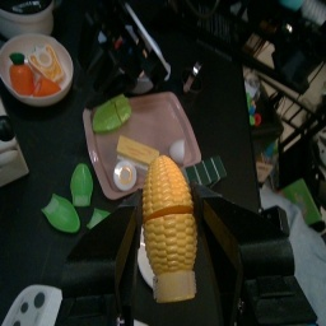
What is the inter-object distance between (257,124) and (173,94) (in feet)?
0.76

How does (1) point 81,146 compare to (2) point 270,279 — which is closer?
(2) point 270,279

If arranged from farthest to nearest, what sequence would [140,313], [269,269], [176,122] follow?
[176,122] → [140,313] → [269,269]

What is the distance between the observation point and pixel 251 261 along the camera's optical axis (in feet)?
0.23

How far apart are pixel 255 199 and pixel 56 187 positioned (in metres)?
0.38

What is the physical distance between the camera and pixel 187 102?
1.450ft

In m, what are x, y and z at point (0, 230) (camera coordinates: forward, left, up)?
(0.261, 0.215, -0.065)

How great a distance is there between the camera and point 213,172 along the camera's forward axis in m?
0.37

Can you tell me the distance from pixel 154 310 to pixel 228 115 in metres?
0.35

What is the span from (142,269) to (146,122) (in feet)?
0.66

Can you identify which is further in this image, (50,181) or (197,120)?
(197,120)

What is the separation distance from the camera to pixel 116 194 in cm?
32.1

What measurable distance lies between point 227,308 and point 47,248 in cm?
26.0

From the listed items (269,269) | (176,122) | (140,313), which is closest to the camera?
(269,269)

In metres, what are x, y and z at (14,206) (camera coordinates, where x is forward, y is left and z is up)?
(0.274, 0.206, -0.044)

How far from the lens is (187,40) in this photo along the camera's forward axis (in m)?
0.51

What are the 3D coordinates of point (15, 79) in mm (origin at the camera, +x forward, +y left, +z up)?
(311, 232, 100)

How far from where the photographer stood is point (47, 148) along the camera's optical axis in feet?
1.02

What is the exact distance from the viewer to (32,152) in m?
0.30

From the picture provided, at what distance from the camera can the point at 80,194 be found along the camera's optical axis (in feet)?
0.98

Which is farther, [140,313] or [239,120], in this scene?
[239,120]

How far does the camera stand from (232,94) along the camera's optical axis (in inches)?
19.70

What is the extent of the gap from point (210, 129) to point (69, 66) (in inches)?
11.54
